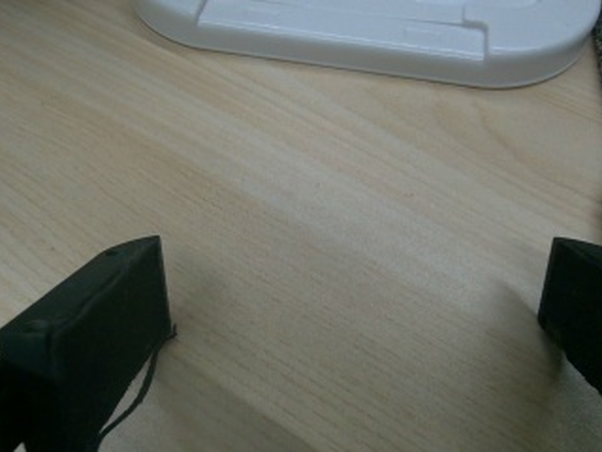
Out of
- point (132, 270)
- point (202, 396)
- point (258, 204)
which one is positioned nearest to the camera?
point (132, 270)

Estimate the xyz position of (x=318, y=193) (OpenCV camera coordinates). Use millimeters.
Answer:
(5, -9, 116)

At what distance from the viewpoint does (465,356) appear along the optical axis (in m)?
0.095

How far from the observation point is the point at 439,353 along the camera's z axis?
9.5cm

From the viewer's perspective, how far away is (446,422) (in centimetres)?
8.9

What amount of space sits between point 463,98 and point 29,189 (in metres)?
0.135

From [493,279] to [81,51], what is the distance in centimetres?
15.3

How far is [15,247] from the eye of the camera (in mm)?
111

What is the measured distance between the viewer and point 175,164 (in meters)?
0.122

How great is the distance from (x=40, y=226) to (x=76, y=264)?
17mm

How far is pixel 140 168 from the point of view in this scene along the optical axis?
0.122 metres

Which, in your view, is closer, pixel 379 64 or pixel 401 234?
pixel 401 234

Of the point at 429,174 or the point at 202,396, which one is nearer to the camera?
the point at 202,396

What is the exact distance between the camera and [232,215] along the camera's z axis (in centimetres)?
11.4

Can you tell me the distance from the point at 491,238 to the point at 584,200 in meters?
0.031

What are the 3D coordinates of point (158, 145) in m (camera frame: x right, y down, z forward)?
(-0.043, -0.024, 0.126)

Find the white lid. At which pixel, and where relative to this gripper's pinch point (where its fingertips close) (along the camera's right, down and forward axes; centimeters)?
(371, 29), offset (1.0, -7.0, 1.9)

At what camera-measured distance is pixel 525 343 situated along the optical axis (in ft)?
0.314
